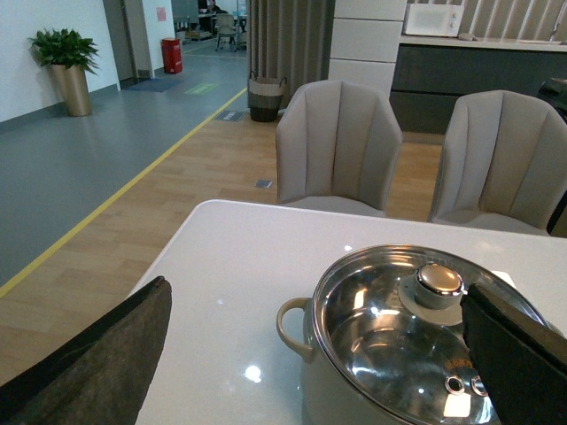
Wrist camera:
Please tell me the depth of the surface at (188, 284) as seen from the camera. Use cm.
61.9
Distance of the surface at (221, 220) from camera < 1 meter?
yes
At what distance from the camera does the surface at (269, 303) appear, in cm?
58.4
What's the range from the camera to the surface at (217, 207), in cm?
84.1
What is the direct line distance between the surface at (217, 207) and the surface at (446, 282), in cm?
60.5
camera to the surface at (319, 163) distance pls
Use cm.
146.5
